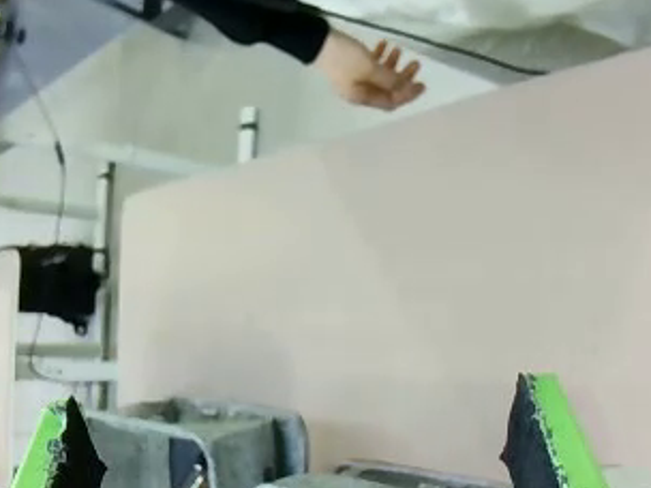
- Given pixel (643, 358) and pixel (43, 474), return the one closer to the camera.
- pixel (43, 474)
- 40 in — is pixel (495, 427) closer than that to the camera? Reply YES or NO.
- YES
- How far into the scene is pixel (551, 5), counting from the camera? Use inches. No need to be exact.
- approximately 24 in
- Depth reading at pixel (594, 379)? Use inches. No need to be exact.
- approximately 22 in
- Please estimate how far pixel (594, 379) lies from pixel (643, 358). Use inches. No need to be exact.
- approximately 2 in
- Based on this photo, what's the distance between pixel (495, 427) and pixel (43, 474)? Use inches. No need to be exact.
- approximately 22 in
